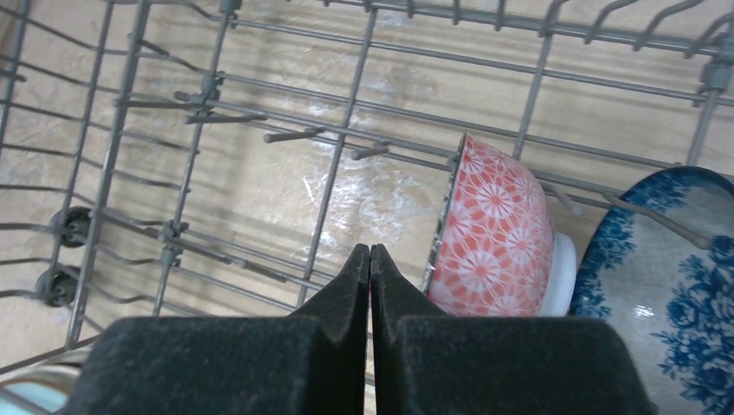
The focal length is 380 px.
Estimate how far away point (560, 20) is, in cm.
24.2
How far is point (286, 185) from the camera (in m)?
0.29
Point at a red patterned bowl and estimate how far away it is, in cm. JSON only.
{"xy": [490, 259], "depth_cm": 13.8}
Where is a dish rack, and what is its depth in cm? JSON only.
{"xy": [434, 156], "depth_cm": 26.2}
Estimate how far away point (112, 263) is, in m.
0.33
